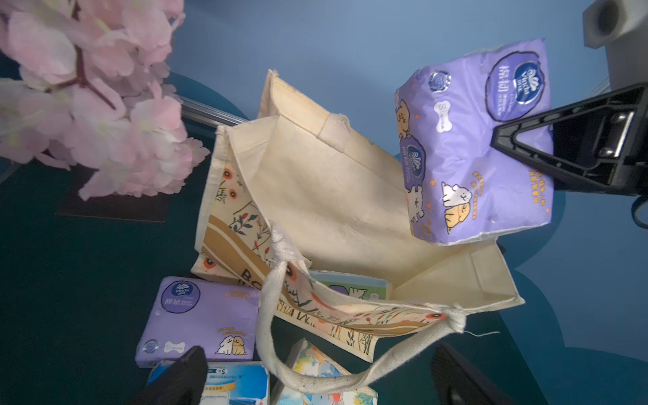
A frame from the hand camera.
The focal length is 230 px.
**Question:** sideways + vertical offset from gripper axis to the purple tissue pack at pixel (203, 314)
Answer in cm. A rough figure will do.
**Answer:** Left: 15cm; down: 16cm.

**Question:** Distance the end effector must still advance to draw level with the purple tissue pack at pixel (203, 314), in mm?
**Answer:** 140mm.

